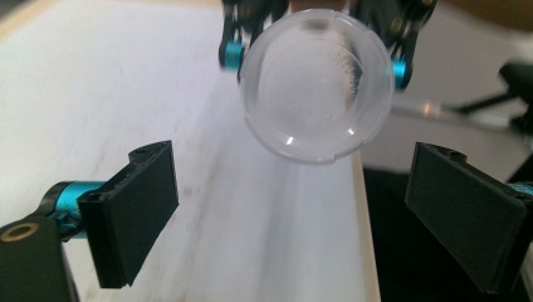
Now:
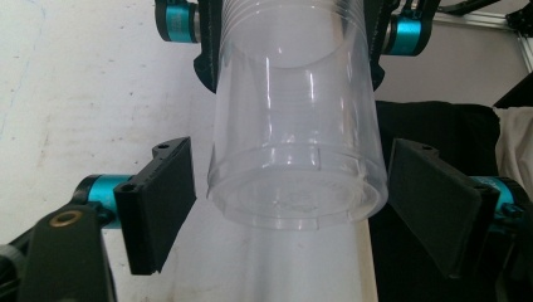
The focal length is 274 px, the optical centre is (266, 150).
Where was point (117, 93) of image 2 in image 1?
[165, 128]
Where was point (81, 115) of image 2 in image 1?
[133, 140]
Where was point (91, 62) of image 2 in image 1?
[149, 104]
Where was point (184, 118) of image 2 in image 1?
[216, 151]
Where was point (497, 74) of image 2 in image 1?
[510, 168]
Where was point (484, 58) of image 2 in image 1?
[495, 152]
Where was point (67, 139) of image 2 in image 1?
[118, 157]
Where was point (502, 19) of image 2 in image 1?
[506, 119]
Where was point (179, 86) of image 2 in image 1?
[215, 127]
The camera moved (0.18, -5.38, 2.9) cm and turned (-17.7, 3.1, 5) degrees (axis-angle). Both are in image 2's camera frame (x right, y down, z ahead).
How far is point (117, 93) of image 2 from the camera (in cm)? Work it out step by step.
In image 1: (165, 128)
Lens distortion: small
With the camera's turn undone = (165, 128) rotated by (17.7, -3.1, -5) degrees = (134, 47)
Parallax in y = 47 - 93 = -46 px
Pixels from centre = 47 - 150 = -103 px
Depth = (focal length * move down - pixels from centre * move ahead) / parallax = (274 * (-5.38) - (-103) * 2.9) / (-46) = (-1474.12 - (-298.7)) / (-46) = -1175.42 / (-46) = 25.6 cm
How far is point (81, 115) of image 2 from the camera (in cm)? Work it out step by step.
In image 1: (133, 140)
Lens distortion: small
With the camera's turn undone = (133, 140) rotated by (17.7, -3.1, -5) degrees = (102, 64)
Parallax in y = 64 - 115 = -51 px
Pixels from centre = 64 - 150 = -86 px
Depth = (focal length * move down - pixels from centre * move ahead) / parallax = (274 * (-5.38) - (-86) * 2.9) / (-51) = (-1474.12 - (-249.4)) / (-51) = -1224.72 / (-51) = 24.0 cm
